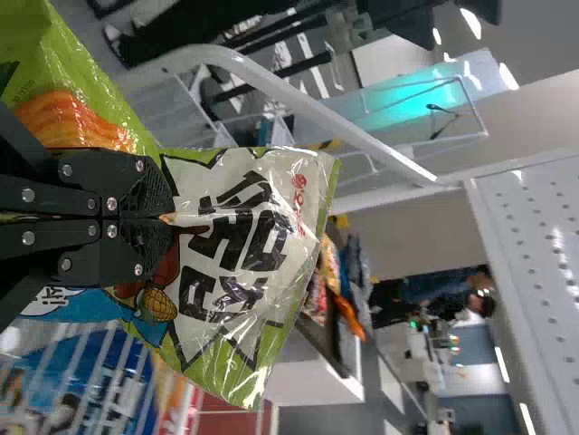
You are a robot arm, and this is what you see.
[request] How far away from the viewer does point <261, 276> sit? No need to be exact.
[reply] 16 centimetres
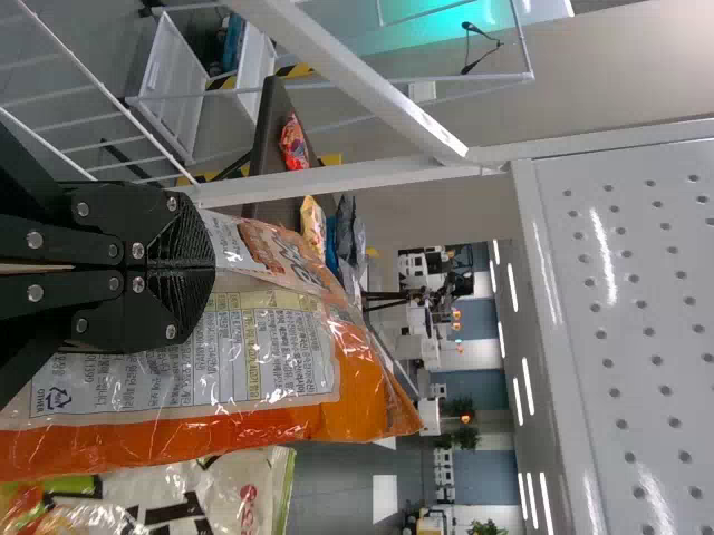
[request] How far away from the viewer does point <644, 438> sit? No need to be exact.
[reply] 22 centimetres
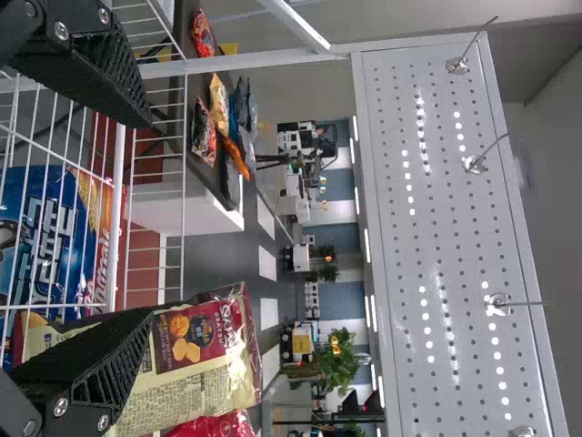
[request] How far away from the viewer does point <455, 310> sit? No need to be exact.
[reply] 42 centimetres
